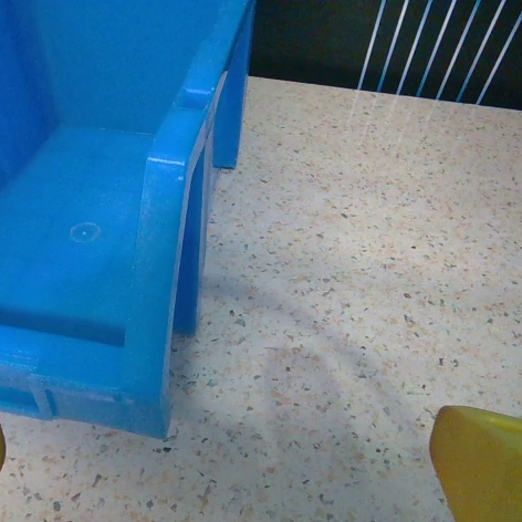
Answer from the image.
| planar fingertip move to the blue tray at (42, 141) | 4.8 in left; 0.8 in up |
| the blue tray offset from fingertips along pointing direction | 9.7 in |
